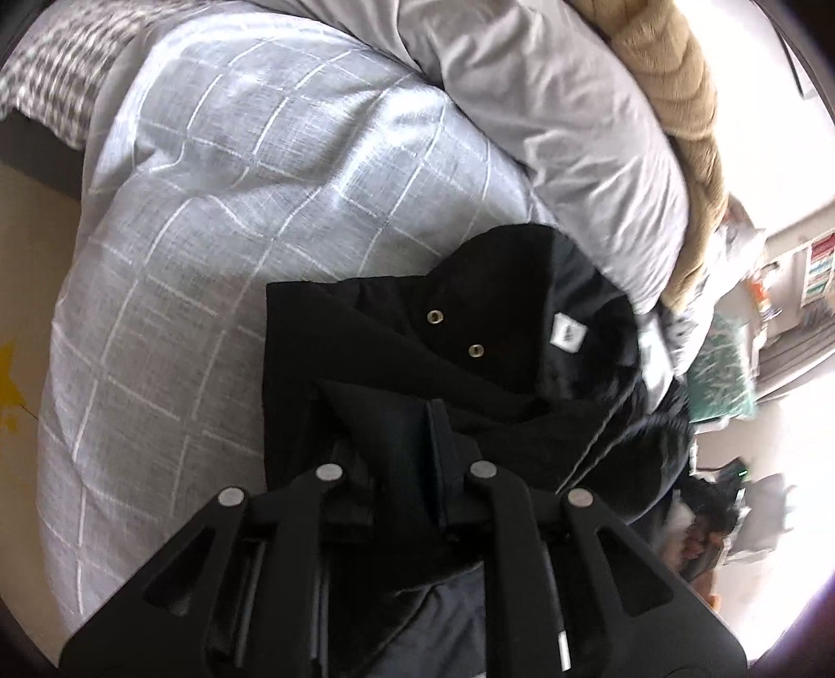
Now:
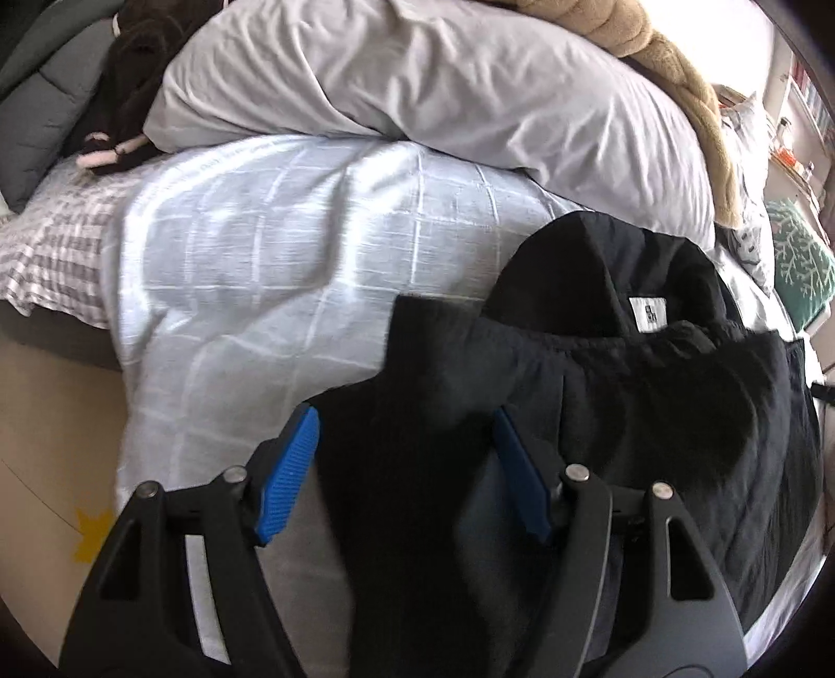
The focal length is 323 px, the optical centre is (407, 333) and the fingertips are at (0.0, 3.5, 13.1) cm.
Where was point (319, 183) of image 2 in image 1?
[352, 92]
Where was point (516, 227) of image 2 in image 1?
[495, 211]
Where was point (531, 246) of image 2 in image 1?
[500, 234]
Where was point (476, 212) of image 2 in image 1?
[470, 181]
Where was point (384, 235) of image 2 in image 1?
[386, 164]
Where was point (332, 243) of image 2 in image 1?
[340, 151]
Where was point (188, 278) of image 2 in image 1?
[190, 127]
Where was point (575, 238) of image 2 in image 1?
[540, 247]
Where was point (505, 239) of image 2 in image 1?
[481, 216]
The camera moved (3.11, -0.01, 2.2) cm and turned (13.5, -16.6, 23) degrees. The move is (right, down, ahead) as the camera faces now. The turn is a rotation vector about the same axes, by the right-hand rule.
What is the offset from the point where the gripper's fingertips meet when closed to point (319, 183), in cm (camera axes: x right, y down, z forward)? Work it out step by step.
Match in image 1: (352, 92)
Lens distortion: too large to triangulate
Depth: about 24.5 cm
Right of the camera: about -7.5 cm
Down from the camera: about -12.7 cm
From the fingertips = (right, down, depth) - fingertips = (-7.5, -12.7, 24.5) - (0.0, 3.5, 13.1) = (-7.5, -16.2, 11.4) cm
Between the fingers? no
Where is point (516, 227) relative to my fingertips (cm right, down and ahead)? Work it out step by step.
Match in image 1: (495, 211)
Lens distortion: too large to triangulate
Depth: about 26.1 cm
Right of the camera: about 9.5 cm
Down from the camera: about -9.2 cm
From the fingertips = (right, down, depth) - fingertips = (9.5, -9.2, 26.1) - (0.0, 3.5, 13.1) = (9.5, -12.7, 13.0) cm
Between the fingers? no
